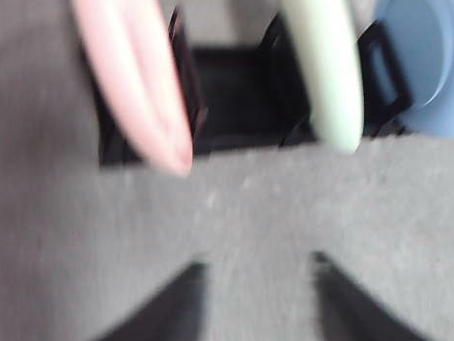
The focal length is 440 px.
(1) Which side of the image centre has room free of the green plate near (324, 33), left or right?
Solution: left
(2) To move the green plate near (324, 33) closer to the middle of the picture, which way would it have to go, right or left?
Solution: left
